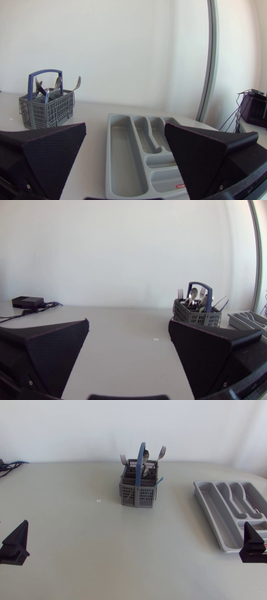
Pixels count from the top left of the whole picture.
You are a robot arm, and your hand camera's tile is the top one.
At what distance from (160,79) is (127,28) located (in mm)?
396

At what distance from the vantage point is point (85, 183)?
220 mm

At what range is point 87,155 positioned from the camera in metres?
0.317

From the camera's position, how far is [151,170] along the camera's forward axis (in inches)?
9.68

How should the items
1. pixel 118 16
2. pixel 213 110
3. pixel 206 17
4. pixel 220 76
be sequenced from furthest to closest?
pixel 213 110, pixel 220 76, pixel 206 17, pixel 118 16

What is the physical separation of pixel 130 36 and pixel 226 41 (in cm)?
87.5

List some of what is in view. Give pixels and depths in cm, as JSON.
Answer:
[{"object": "organizer", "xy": [120, 145], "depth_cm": 39.0}, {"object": "basket", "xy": [47, 105], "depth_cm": 32.9}]

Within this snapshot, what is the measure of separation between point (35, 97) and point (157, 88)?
2.320ft

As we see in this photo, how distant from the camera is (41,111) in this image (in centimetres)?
32.7

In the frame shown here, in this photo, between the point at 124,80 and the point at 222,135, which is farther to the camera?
the point at 124,80

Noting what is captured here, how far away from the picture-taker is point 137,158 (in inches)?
11.83

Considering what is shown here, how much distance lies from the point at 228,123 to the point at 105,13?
1.391 metres

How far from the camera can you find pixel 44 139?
0.048 meters

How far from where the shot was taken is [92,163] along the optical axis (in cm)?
29.1

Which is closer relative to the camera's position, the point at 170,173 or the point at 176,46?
the point at 170,173

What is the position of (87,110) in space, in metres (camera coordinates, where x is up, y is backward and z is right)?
(-0.059, -0.638, -0.239)

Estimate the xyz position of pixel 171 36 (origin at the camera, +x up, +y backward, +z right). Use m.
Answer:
(0.428, -0.755, 0.265)

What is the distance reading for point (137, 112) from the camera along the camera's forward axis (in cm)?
72.3
